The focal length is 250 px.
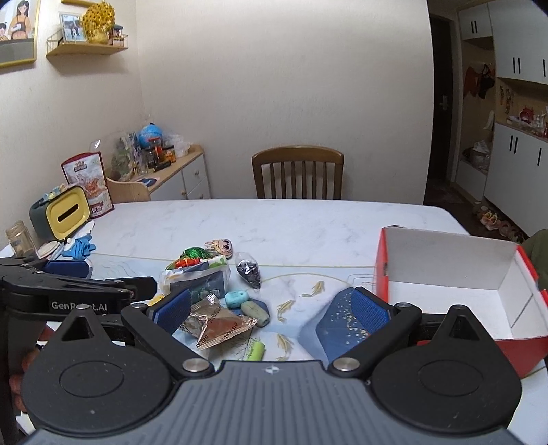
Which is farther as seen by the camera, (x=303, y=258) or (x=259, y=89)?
(x=259, y=89)

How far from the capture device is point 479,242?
32.4 centimetres

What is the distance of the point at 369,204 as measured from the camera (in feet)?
2.241

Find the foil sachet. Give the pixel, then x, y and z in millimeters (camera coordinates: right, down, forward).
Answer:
(219, 325), at (-70, 129, 323)

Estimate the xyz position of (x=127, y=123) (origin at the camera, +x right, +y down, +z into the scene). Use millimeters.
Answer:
(-760, -558, 1122)

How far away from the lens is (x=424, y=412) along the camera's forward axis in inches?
1.38

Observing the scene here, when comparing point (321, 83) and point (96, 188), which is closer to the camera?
point (96, 188)

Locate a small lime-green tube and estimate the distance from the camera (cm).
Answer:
(256,351), 31.2 cm

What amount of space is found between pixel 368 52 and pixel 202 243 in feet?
3.914

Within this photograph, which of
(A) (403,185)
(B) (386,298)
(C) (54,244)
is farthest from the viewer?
(A) (403,185)

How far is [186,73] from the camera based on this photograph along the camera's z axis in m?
1.143

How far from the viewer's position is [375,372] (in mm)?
51

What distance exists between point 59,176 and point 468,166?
3.436 metres

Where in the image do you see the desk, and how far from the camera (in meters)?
(308, 219), 0.640 meters

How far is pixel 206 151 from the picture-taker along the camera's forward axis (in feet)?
4.462

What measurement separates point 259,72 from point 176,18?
1.982ft

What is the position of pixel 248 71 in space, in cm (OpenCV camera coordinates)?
(-11.7, -79.9, 112.4)

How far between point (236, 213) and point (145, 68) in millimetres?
1163

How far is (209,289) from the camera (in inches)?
16.01

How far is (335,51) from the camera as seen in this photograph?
1.018 meters
